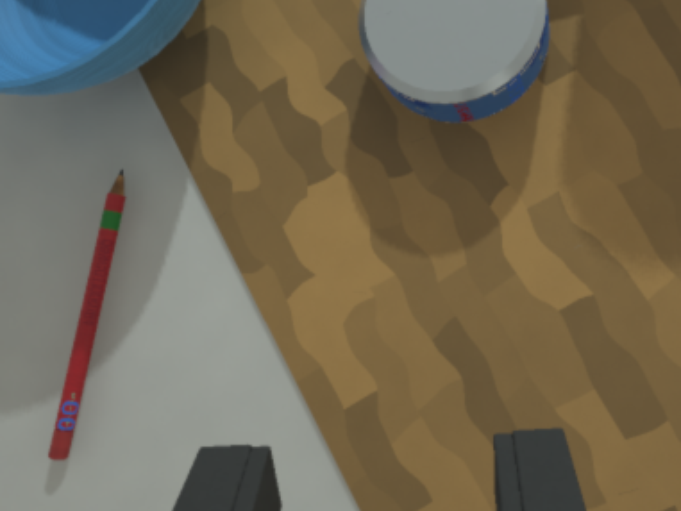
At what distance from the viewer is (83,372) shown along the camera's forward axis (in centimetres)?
38.6

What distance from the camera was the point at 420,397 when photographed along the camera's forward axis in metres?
0.333

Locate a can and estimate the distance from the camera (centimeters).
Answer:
(456, 24), 31.5 centimeters

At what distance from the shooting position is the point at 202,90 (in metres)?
0.393

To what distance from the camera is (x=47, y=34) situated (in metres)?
0.420

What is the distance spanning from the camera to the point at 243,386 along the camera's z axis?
0.364 m

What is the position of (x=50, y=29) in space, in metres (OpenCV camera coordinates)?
(-0.149, -0.120, 0.420)

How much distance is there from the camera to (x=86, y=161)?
41.1cm

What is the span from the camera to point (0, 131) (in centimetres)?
43.1

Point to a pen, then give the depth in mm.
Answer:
(88,322), 387 mm

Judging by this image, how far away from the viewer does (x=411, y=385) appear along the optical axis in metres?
0.335
